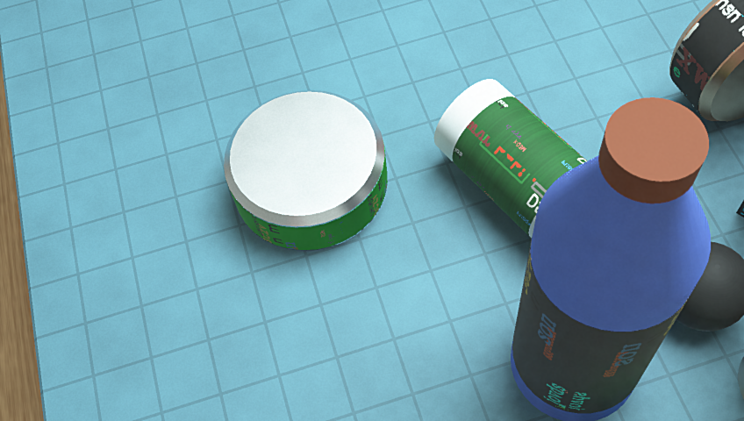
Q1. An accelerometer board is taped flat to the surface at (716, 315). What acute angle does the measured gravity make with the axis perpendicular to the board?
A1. Approx. 64°.

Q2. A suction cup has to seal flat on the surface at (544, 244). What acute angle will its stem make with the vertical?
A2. Approx. 66°.

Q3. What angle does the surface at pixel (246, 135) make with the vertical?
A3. Approx. 90°.

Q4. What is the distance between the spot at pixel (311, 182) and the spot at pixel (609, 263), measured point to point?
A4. Approx. 20cm.

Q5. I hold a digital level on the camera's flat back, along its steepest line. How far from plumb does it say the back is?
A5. Approx. 60°.

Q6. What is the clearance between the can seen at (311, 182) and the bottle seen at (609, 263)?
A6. Approx. 10cm.

